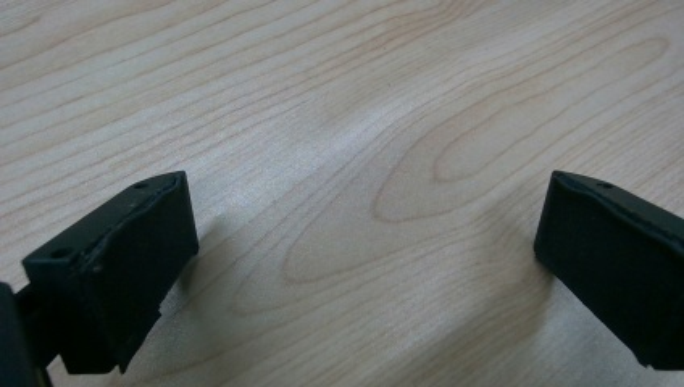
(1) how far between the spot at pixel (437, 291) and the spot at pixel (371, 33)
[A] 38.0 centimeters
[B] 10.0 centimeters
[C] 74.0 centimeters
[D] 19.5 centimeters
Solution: B
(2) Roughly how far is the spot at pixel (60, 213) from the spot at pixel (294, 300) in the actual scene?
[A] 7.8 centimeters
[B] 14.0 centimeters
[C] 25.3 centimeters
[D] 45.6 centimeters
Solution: A
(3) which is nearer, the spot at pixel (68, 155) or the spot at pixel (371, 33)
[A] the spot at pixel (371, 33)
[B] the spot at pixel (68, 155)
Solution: B
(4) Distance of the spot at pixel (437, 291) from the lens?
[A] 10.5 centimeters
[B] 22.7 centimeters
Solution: A
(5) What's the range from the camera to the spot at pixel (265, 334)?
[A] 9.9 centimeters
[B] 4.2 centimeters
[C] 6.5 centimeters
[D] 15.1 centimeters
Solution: A
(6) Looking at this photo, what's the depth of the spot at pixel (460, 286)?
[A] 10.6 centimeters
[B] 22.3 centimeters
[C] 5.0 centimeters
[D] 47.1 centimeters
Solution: A
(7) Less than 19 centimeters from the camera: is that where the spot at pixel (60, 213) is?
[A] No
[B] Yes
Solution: B
